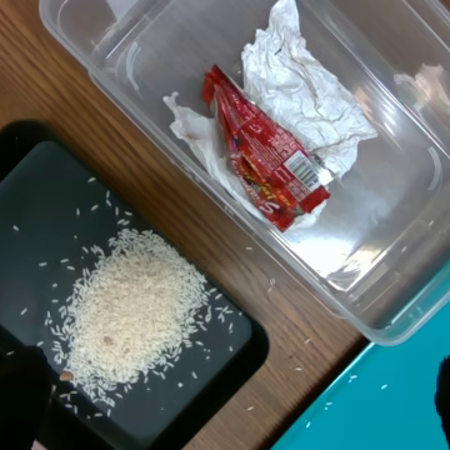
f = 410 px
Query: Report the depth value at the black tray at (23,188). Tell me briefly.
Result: The black tray at (23,188) sits about 0.339 m away.
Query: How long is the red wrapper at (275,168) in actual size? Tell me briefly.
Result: Probably 0.130 m.
